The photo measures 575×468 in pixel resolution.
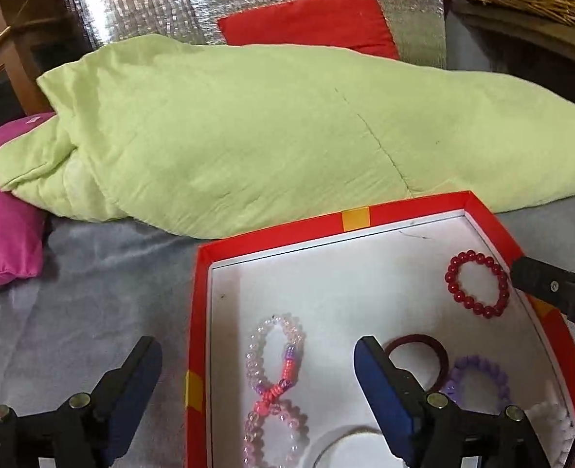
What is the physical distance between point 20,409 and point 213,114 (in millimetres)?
354

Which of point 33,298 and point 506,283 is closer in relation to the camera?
point 506,283

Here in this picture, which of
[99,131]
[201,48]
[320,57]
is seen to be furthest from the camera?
[201,48]

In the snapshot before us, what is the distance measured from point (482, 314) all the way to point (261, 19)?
2.450 feet

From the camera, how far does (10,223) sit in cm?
25.6

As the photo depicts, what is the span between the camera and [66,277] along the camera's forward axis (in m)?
0.320

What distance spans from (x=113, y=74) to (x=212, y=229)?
22.6cm

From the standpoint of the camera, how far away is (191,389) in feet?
0.539

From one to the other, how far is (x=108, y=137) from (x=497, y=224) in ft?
1.175

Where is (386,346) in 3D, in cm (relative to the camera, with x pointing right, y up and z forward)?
(7.0, -7.5, 18.8)

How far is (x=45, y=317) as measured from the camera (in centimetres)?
26.8

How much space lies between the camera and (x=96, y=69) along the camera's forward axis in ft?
0.866

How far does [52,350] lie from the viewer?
228mm

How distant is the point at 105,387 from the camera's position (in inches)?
2.63

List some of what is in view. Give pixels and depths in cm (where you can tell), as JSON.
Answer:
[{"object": "red bead bracelet", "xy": [477, 278]}, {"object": "maroon ring", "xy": [418, 355]}, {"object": "purple bead bracelet", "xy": [477, 377]}, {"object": "red-rimmed tray", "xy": [202, 316], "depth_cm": 21.7}, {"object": "light green quilt", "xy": [304, 136], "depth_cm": 24.3}, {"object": "red cushion", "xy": [310, 22], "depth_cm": 59.3}]

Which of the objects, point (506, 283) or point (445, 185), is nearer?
point (506, 283)

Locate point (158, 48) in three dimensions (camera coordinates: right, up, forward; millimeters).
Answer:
(-166, 260, 325)

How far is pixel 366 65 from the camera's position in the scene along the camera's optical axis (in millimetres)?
254
